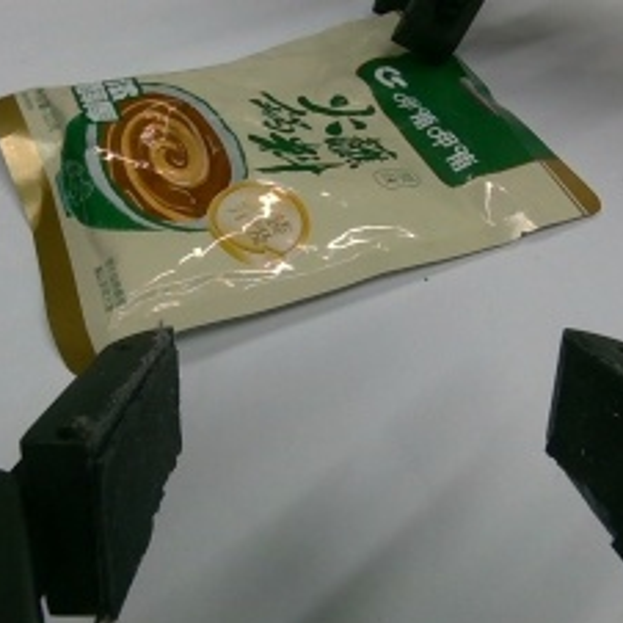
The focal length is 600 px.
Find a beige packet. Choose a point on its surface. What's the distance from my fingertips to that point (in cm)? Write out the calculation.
Where the fingertips would meet: pixel (365, 370), depth ≈ 11.4 cm
Beige packet: pixel (312, 166), depth ≈ 19.3 cm
Forward = object depth - fingertip depth = 19.3 - 11.4 = 7.9 cm
Right of the fingertips ≈ -1.0 cm
Down from the fingertips ≈ -6.1 cm
Total distance = √(forward² + right² + down²) = √(7.9² + (-1.0)² + (-6.1)²) = 10.0 cm
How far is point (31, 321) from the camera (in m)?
0.162
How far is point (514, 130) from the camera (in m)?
0.220
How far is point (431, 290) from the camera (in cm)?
18.0
